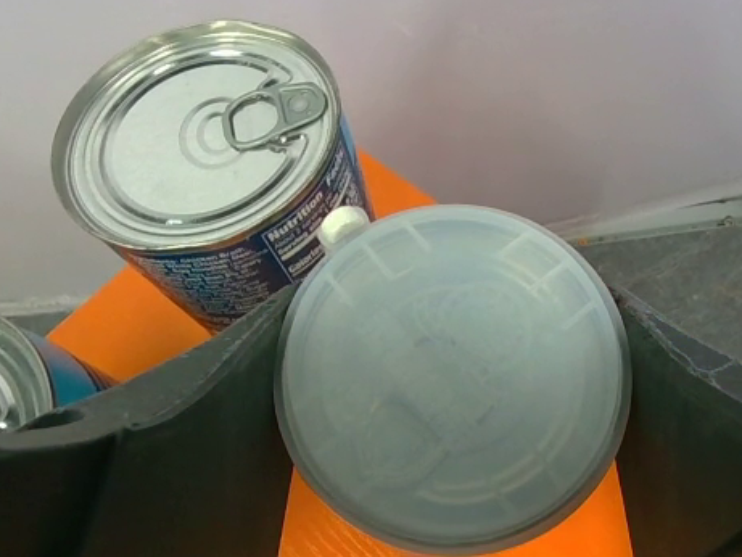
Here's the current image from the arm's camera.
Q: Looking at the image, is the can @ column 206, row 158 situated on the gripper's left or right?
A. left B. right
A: A
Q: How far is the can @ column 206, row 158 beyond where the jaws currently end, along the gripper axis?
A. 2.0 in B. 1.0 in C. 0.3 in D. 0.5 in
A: A
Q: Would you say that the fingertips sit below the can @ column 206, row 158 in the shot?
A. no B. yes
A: B
